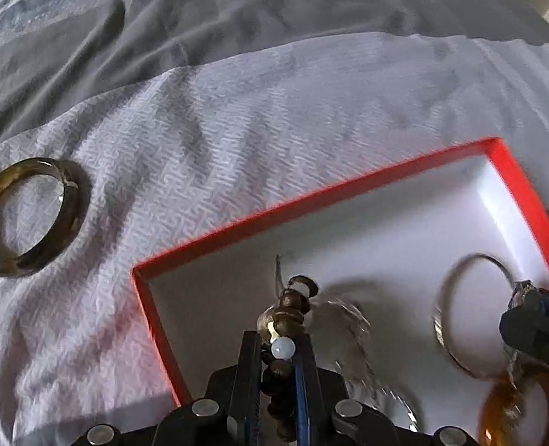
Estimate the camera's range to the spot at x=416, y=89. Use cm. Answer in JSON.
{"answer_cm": 21.7}
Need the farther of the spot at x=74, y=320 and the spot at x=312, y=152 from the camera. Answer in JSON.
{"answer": "spot at x=312, y=152"}
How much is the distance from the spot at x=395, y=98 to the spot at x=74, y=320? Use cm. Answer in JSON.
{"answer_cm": 23.2}
